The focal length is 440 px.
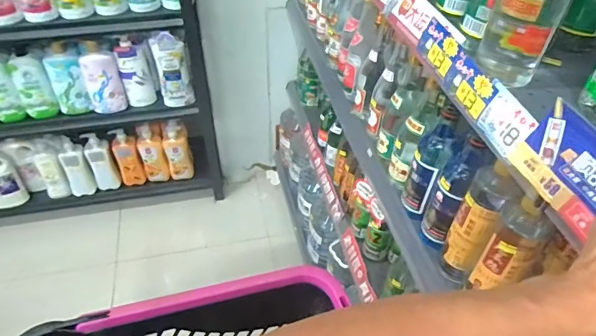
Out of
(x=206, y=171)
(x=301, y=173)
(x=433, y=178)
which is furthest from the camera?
(x=206, y=171)

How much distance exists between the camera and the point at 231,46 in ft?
5.08

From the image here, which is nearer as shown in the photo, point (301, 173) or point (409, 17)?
point (409, 17)

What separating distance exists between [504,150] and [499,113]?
43 millimetres

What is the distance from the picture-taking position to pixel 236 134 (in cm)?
183.5

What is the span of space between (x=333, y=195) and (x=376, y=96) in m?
0.47

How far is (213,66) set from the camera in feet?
5.20

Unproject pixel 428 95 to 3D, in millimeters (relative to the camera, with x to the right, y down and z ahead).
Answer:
(219, -121, 733)

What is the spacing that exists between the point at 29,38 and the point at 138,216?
0.83m

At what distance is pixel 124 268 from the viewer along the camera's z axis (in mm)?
1668

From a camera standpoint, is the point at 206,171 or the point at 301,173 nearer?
the point at 301,173

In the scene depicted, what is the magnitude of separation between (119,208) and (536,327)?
1.79m

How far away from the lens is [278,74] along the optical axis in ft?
5.61

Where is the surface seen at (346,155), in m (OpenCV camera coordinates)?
(0.131, -0.034, 1.195)

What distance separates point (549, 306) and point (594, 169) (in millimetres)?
191

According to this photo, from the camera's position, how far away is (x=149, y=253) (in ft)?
5.68

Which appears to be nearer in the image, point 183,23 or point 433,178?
point 433,178

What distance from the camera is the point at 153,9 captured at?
131.0 centimetres

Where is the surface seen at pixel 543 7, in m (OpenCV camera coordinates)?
(0.256, -0.167, 0.455)

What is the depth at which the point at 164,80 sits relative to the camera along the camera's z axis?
1.48 metres

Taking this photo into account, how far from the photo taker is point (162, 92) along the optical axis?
1528 millimetres

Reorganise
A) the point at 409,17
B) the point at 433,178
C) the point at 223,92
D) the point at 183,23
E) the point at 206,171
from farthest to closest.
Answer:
the point at 206,171
the point at 223,92
the point at 183,23
the point at 433,178
the point at 409,17

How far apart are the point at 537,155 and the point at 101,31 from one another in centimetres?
134.1
